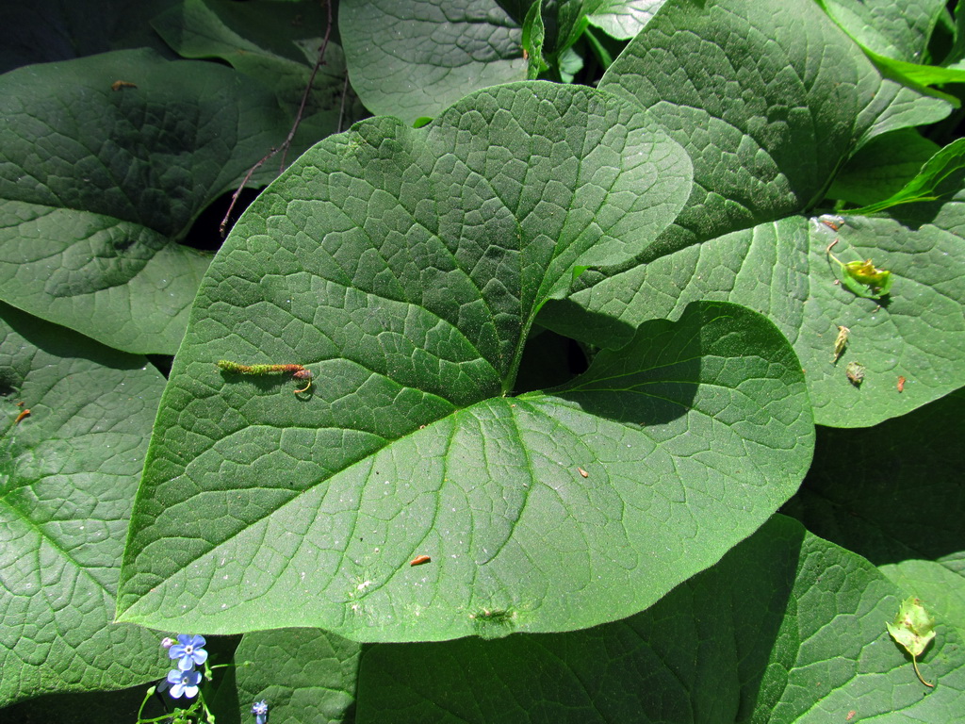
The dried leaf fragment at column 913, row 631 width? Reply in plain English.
10 mm
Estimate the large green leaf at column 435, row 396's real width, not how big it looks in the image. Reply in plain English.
Something like 121 mm.
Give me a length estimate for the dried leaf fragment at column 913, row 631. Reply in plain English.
About 20 mm, I think.
